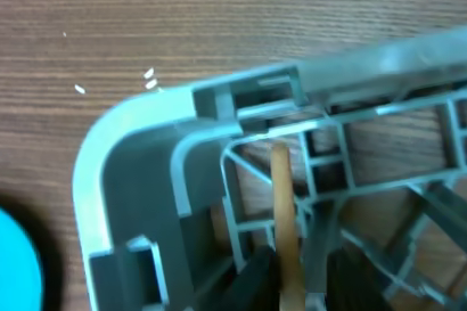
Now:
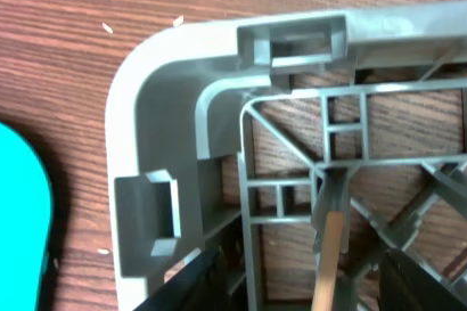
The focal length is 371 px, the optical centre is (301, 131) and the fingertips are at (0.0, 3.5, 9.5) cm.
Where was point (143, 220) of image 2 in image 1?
[128, 290]
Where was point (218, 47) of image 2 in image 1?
[175, 111]
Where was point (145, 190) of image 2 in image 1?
[127, 260]
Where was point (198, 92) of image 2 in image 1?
[171, 150]
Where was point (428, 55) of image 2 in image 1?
[391, 85]
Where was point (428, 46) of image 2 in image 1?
[388, 80]
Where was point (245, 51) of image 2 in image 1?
[208, 108]
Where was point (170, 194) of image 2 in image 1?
[152, 259]
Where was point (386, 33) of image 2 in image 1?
[340, 78]
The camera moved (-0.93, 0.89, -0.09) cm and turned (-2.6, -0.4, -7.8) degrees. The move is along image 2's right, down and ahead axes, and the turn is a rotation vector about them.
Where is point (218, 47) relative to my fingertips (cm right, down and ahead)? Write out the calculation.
In image 1: (175, 111)
Lens distortion: small
With the camera's turn undone = (175, 111) rotated by (2.6, 0.4, 7.8) degrees = (182, 77)
Parallax in x = 182 − 218 = -36 px
Pixels from centre = 182 − 301 = -119 px
Depth = (focal length × move right − pixels from centre × move ahead) / parallax = (371 × (-0.93) − (-119) × (-0.09)) / (-36) = (-345.03 − 10.71) / (-36) = -355.74 / (-36) = 9.9 cm
Right of the camera = (x − centre x) × depth / focal length = (218 − 301) × 9.9 / 371 = -2.2 cm
Down from the camera = (y − centre y) × depth / focal length = (47 − 131) × 9.9 / 371 = -2.2 cm
Offset = (right, down, depth) − fingertips = (-2.2, -2.2, 9.9) − (0.0, 3.5, 9.5) = (-2.2, -5.7, 0.4) cm
Between the fingers? no
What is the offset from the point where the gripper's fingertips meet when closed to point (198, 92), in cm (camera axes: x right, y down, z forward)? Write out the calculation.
In image 1: (171, 150)
Lens distortion: small
With the camera's turn undone = (171, 150) rotated by (2.6, 0.4, 7.8) degrees = (174, 116)
Parallax in x = 174 − 198 = -24 px
Pixels from centre = 174 − 301 = -127 px
Depth = (focal length × move right − pixels from centre × move ahead) / parallax = (371 × (-0.93) − (-127) × (-0.09)) / (-24) = (-345.03 − 11.43) / (-24) = -356.46 / (-24) = 14.9 cm
Right of the camera = (x − centre x) × depth / focal length = (198 − 301) × 14.9 / 371 = -4.1 cm
Down from the camera = (y − centre y) × depth / focal length = (92 − 131) × 14.9 / 371 = -1.6 cm
Offset = (right, down, depth) − fingertips = (-4.1, -1.6, 14.9) − (0.0, 3.5, 9.5) = (-4.1, -5.1, 5.4) cm
Between the fingers? no
